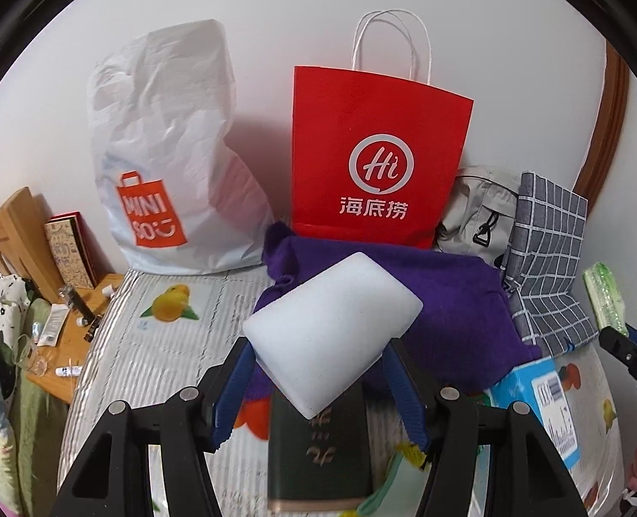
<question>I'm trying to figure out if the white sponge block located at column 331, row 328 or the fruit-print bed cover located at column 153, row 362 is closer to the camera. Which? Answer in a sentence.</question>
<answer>The nearer one is the white sponge block.</answer>
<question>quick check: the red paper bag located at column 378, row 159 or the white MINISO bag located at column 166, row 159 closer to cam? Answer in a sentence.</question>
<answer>The white MINISO bag is closer.</answer>
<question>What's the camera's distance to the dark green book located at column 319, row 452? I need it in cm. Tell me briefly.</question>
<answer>About 15.4 cm.</answer>
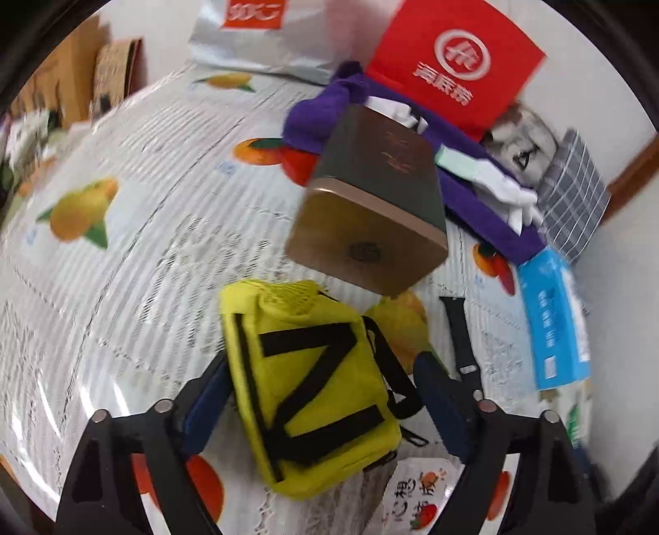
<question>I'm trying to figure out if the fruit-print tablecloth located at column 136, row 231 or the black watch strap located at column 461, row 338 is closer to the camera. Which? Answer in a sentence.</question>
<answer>The nearer one is the fruit-print tablecloth.</answer>
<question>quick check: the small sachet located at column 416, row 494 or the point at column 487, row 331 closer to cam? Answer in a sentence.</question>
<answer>The small sachet located at column 416, row 494 is closer.</answer>
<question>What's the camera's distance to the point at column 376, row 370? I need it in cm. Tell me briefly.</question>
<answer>About 11.4 cm.</answer>
